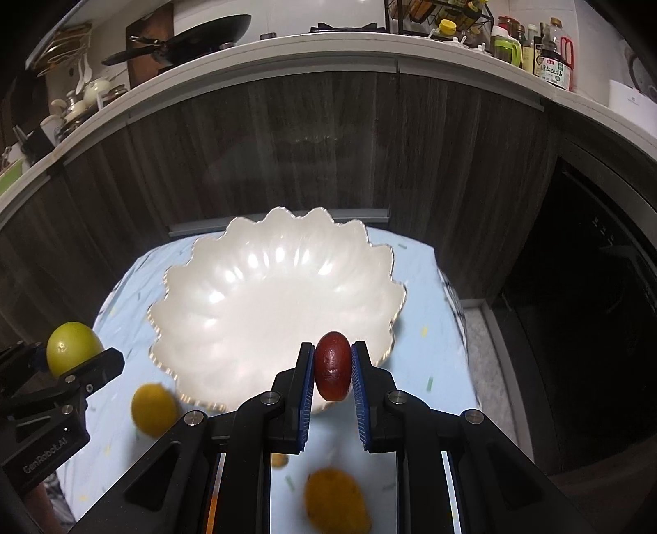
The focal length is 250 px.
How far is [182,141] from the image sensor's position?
0.410m

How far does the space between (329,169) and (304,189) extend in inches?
2.88

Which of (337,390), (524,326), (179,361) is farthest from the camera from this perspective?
(524,326)

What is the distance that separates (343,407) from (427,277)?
0.199m

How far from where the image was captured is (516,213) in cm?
52.4

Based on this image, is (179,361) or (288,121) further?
(288,121)

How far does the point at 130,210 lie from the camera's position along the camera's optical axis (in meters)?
0.519

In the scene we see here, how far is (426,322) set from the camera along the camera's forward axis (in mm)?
280

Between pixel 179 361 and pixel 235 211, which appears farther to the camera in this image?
pixel 235 211

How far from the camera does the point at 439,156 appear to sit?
0.447 meters

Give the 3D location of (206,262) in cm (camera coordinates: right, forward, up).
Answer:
(-17.4, 31.9, 2.8)

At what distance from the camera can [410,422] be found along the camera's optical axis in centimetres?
6.2

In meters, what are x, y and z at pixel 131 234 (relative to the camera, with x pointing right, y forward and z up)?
(-0.611, 0.582, 0.146)

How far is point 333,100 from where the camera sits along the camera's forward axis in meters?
0.375

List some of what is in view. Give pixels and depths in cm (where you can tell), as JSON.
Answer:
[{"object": "small dark red oval fruit", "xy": [333, 366], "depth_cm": 10.5}, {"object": "yellow fruit", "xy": [152, 409], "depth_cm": 17.7}, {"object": "black appliance", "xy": [583, 296]}, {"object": "mango", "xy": [337, 501]}]

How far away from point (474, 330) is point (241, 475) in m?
0.950

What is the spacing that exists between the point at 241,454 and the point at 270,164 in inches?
20.59

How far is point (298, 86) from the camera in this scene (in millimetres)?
353
